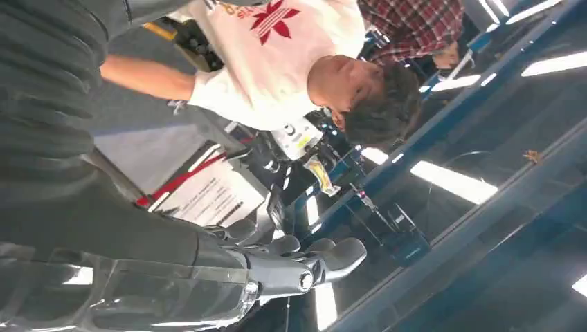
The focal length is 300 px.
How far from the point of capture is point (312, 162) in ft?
6.569
